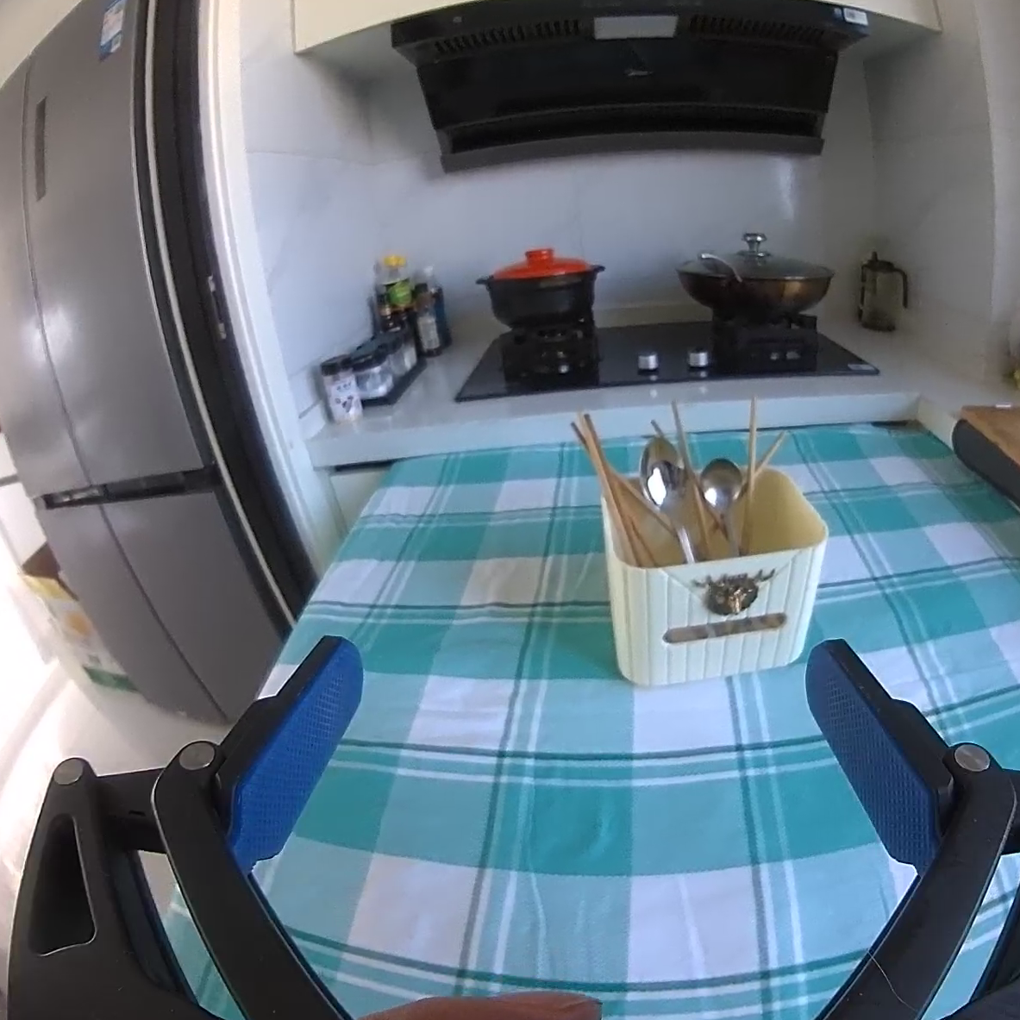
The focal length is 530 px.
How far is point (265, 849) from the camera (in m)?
0.06
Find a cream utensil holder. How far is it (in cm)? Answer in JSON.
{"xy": [716, 618], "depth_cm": 37.0}
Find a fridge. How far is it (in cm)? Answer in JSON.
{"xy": [152, 447], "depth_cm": 74.4}
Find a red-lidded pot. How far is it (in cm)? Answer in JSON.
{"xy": [549, 287], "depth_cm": 91.5}
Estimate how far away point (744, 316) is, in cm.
92.5
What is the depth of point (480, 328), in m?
1.28
